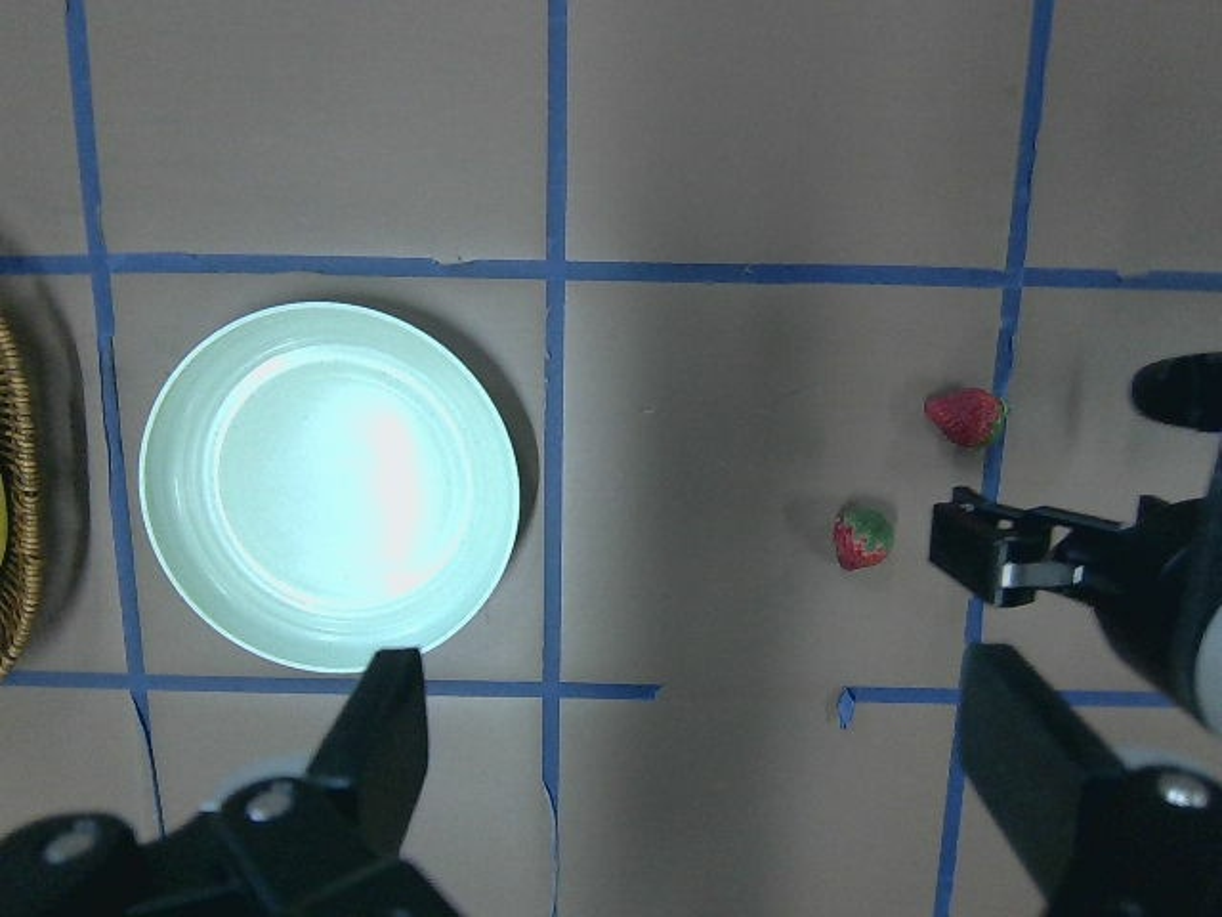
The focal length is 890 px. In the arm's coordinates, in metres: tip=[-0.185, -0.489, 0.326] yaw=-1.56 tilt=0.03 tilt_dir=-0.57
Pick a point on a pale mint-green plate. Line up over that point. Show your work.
Pale mint-green plate: pixel (329, 469)
Where the gripper would land: (650, 419)
Gap right in the picture ≈ -0.174 m
Gap up in the picture ≈ -0.023 m
Picture right, in the arm's axes = (cos(yaw), sin(yaw)) = (cos(-1.56), sin(-1.56)) = (0.011, -1.000)
Picture up, in the arm's axes = (-sin(yaw), cos(yaw)) = (1.000, 0.011)
Move = gap right × picture right + gap up × picture up = -0.174 × (0.011, -1.000) + (-0.023) × (1.000, 0.011) = (-0.025, 0.174) m
Goal = tip + move = (-0.185, -0.489) + (-0.025, 0.174) = (-0.210, -0.315) m
Distance to move = √((-0.025)² + 0.174²) = 0.176 m
Already lined up (within 0.02 m)? 0.176 ≥ 0.02, so no
